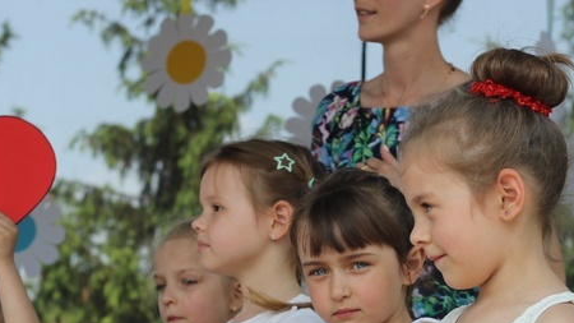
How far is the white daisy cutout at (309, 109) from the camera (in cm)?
842.2
